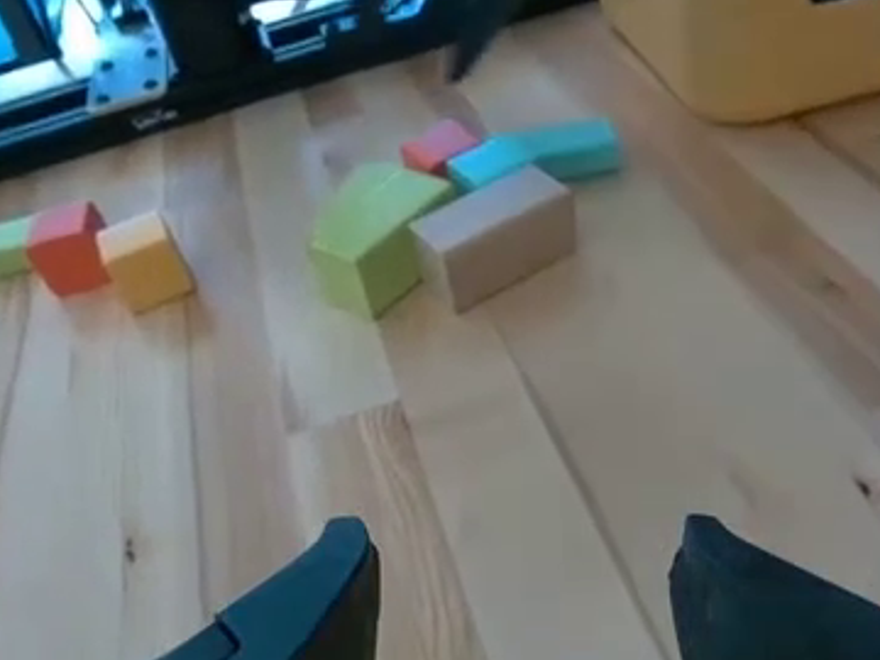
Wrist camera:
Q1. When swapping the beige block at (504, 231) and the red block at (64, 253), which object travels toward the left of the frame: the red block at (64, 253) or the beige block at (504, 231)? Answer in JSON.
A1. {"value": "the beige block"}

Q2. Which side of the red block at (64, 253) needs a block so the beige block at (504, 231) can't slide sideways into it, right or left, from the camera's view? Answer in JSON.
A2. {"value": "right"}

